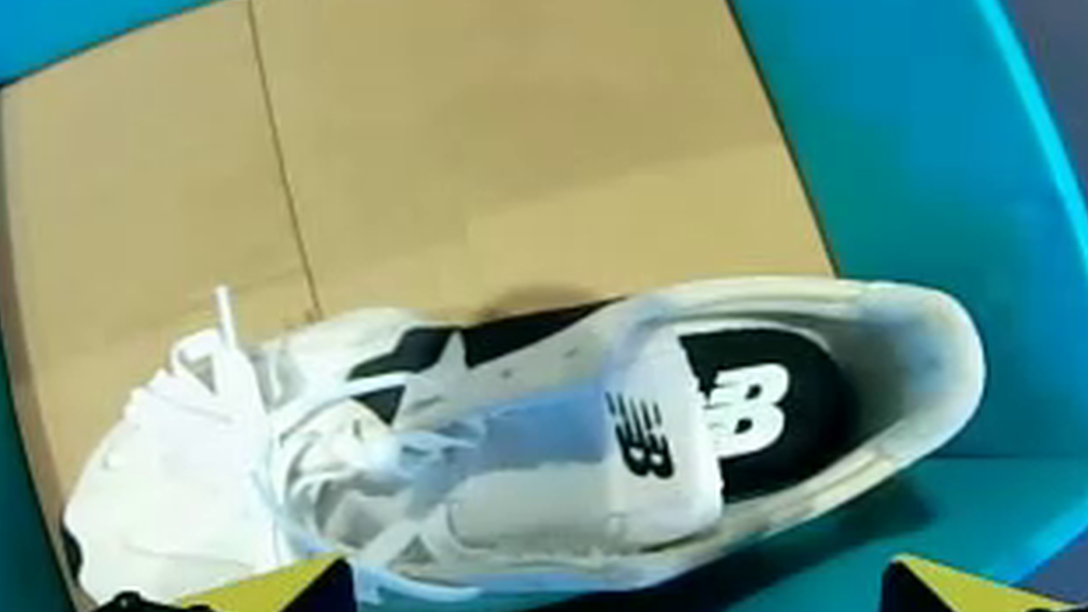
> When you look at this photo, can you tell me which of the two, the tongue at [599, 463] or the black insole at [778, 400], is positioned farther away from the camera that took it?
black insole
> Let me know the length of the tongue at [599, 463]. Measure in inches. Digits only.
2.6
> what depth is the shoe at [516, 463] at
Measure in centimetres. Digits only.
18.0
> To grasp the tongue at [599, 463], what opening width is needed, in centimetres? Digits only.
4.2
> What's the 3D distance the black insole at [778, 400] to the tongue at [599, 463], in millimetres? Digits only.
93
